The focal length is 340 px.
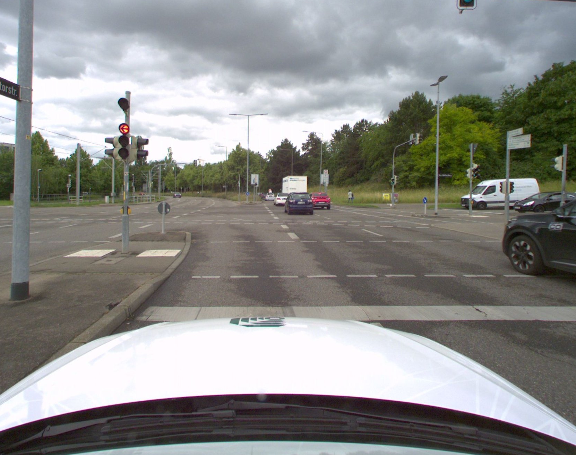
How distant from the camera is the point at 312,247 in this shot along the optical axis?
9.30 metres

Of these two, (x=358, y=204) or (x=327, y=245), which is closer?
(x=327, y=245)

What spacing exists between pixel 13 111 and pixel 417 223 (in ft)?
51.6

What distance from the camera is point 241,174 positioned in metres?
60.1

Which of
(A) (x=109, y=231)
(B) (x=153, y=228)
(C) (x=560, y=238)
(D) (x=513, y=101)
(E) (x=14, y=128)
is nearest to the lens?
(E) (x=14, y=128)

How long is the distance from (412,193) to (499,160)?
1236cm

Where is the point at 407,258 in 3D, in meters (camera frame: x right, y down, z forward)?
(2.62, 0.65, 8.02)

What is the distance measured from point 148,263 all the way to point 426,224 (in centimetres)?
1255

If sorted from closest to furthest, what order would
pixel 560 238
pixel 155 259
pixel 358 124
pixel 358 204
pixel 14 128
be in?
pixel 14 128 → pixel 560 238 → pixel 155 259 → pixel 358 204 → pixel 358 124

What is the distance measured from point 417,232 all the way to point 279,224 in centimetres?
579

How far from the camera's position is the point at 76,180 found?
6319cm

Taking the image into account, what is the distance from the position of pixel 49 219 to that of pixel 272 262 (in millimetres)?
18311

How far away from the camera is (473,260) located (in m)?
7.73

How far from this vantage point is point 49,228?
13.9m

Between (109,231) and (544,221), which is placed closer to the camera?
(544,221)

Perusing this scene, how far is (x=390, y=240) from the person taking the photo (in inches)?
422

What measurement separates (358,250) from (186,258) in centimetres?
429

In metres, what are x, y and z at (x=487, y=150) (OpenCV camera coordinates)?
(25.92, -10.23, 46.64)

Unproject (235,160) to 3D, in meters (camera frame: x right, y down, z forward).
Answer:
(-10.19, -12.49, 61.66)

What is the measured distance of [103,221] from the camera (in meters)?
17.3

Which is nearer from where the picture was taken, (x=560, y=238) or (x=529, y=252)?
(x=560, y=238)

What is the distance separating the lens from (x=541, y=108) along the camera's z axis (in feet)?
156

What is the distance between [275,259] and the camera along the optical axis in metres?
7.69
